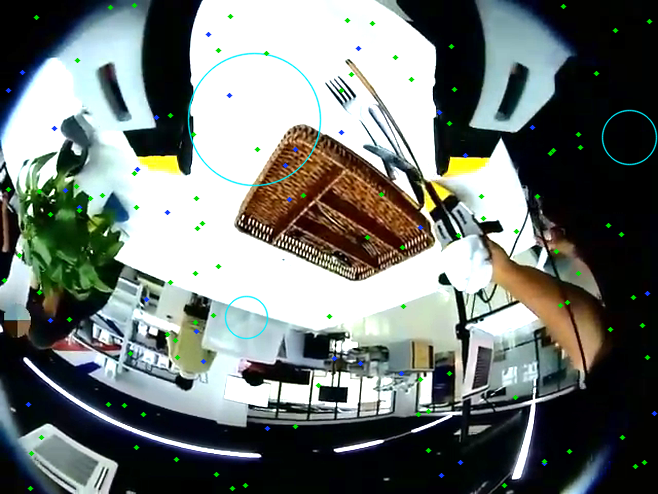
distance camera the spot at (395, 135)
10.8in
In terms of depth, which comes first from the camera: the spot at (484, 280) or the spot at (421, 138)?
the spot at (484, 280)
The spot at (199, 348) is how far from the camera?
72.4in
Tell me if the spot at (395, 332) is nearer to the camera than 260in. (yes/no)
yes
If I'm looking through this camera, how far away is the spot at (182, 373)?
66.4in
